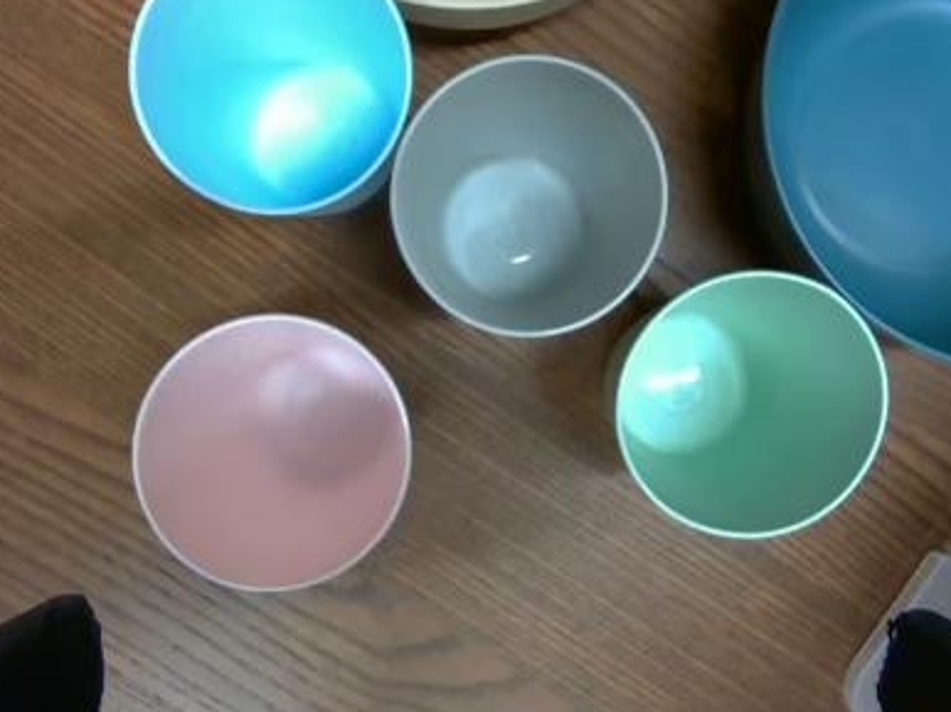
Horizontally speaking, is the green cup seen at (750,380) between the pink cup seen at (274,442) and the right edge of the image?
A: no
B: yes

B

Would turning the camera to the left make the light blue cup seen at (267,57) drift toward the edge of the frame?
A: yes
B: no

B

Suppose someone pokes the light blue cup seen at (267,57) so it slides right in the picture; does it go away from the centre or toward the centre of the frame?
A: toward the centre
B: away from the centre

A

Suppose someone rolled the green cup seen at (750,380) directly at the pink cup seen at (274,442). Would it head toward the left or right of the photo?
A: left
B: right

A

